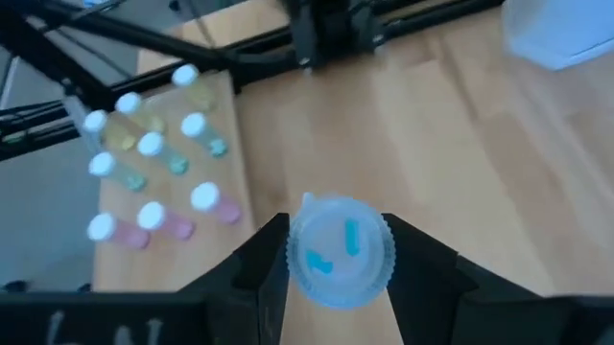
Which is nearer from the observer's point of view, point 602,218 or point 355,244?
point 355,244

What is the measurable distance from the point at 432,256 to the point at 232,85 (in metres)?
0.448

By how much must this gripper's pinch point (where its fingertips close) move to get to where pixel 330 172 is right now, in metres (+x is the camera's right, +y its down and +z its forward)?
(0.020, -0.016, 0.281)

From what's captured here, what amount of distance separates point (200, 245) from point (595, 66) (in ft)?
1.652

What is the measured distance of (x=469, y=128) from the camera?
1.215 feet

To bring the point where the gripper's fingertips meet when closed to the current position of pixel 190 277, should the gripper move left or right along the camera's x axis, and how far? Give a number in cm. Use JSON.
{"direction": "left", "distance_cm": 13.3}

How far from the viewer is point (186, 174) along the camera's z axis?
1.254 ft

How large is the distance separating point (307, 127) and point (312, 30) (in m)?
0.134

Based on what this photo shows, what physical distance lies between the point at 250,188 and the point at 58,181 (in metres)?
1.811

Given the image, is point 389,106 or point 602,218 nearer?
point 602,218

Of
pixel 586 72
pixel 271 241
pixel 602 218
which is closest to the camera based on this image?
pixel 271 241

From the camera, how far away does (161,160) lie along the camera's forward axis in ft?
1.187

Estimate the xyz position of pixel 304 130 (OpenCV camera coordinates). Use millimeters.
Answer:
(-2, -55, 424)

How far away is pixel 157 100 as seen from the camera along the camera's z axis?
452mm

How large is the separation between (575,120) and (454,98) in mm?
129

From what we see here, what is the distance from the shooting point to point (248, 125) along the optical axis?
44.9 cm

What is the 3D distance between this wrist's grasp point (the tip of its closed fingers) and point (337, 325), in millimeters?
254

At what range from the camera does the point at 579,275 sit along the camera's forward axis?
287 mm

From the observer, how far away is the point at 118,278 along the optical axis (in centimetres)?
34.5

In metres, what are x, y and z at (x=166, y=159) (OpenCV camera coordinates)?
(-0.164, -0.013, 0.363)

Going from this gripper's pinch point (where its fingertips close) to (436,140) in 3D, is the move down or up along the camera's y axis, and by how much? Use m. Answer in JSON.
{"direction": "up", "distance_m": 0.055}

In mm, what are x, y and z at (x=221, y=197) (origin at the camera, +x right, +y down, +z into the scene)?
(-83, 27, 305)

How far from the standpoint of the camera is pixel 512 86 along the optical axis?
37.9 centimetres

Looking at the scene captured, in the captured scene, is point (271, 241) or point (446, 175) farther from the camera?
point (446, 175)

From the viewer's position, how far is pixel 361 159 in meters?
0.388

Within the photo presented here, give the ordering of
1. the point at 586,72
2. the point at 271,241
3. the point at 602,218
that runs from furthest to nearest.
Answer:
the point at 586,72, the point at 602,218, the point at 271,241

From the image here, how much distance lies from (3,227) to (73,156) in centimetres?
49.9
